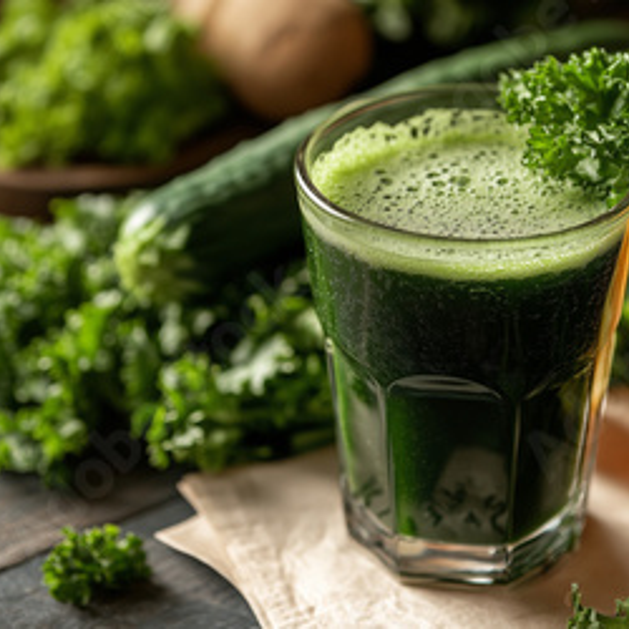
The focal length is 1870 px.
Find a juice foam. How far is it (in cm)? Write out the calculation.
Pixel: (454, 197)
Opposite edges: (313, 164), (607, 242)
Apparent span = √((607 - 313)² + (242 - 164)²) = 304 px
Real span ≈ 7.7 cm
Depth = focal length · real span / apparent span = 1870 · 7.7 / 304 = 47.4 cm
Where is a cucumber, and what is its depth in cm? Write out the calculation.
Pixel: (265, 192)
Opposite edges: (119, 267), (627, 26)
Apparent span = √((627 - 119)² + (267 - 26)²) = 562 px
Real span ≈ 18.3 cm
Depth = focal length · real span / apparent span = 1870 · 18.3 / 562 = 60.9 cm
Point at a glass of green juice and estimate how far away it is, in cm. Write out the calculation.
Pixel: (459, 333)
Opposite edges: (428, 91), (494, 579)
Apparent span = √((494 - 428)² + (579 - 91)²) = 492 px
Real span ≈ 12.6 cm
Depth = focal length · real span / apparent span = 1870 · 12.6 / 492 = 47.9 cm
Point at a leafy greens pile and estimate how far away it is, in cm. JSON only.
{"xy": [101, 358], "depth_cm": 56.9}
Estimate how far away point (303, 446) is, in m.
0.56
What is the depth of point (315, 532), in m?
0.52
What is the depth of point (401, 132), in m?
0.50
